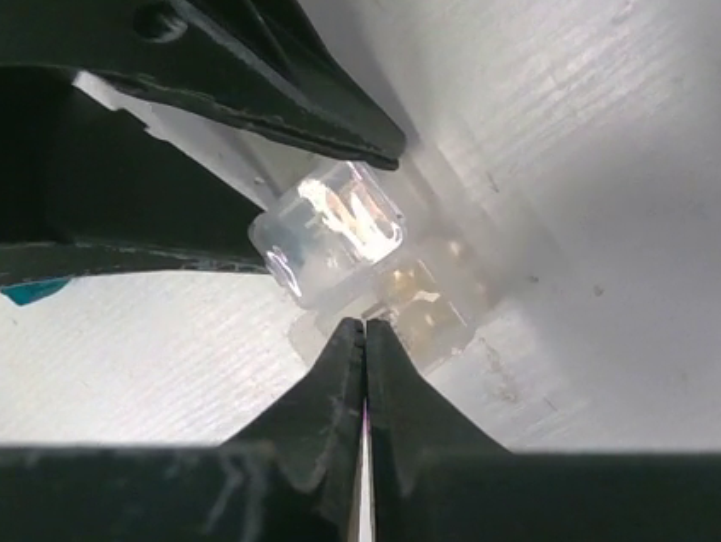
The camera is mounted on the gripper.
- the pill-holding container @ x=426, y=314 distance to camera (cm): 18
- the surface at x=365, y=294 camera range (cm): 18
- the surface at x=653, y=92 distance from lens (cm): 15
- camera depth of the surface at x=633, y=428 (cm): 17
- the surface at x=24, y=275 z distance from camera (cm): 14
